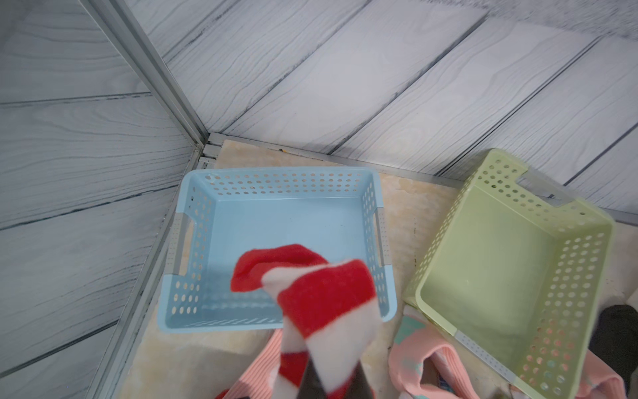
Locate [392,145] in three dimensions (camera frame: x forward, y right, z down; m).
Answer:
(0.412, 0.122, -0.114)

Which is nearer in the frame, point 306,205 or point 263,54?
point 263,54

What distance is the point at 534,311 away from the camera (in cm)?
36.8

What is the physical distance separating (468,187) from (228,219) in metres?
0.403

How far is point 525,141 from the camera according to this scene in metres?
0.359

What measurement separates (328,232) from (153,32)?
1.208 ft

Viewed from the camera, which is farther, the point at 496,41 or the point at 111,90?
the point at 111,90

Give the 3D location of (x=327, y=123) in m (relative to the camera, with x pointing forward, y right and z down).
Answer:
(0.394, 0.002, -0.145)

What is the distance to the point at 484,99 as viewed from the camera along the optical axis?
1.029ft

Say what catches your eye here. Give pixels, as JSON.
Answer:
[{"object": "red-and-white striped sock", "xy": [321, 300]}]

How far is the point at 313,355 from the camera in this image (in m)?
0.069

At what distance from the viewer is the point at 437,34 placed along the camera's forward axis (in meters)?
0.257

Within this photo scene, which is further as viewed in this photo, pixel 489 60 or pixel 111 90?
pixel 111 90

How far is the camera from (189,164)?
46.7 centimetres

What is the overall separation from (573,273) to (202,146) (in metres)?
0.693

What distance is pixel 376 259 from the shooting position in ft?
1.108

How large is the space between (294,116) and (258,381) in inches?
14.83

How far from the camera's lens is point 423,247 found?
0.396 meters
